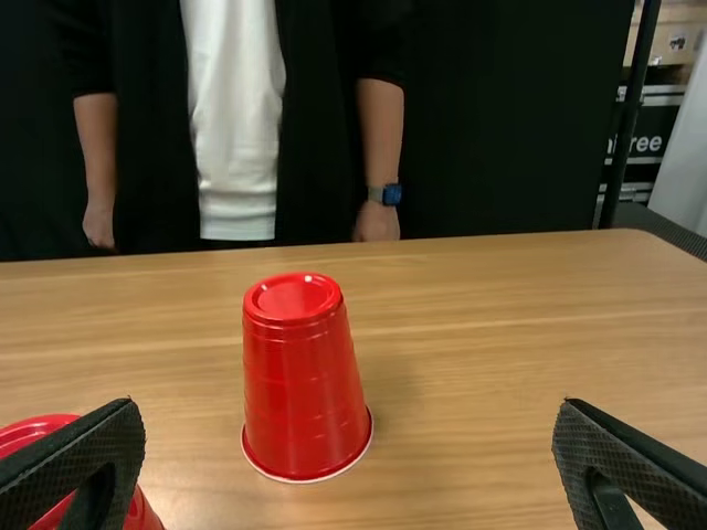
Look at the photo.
Determine the distance from the surface at (65, 210) to the surface at (398, 341). -> 63.6 cm
Tell me how far into the scene the surface at (398, 341) sits, measured from the camera. -> 41.0 cm
Where along the depth axis is the surface at (314, 28), counting from the camera? -> 56.9 cm
is the camera less than 80 cm away from the surface at (538, 378)
Answer yes or no. -> Yes
camera distance: the surface at (513, 357) less than the surface at (65, 210)? Answer yes or no. -> Yes
Which is closer: the surface at (270, 462), the surface at (584, 463)? -> The surface at (584, 463)
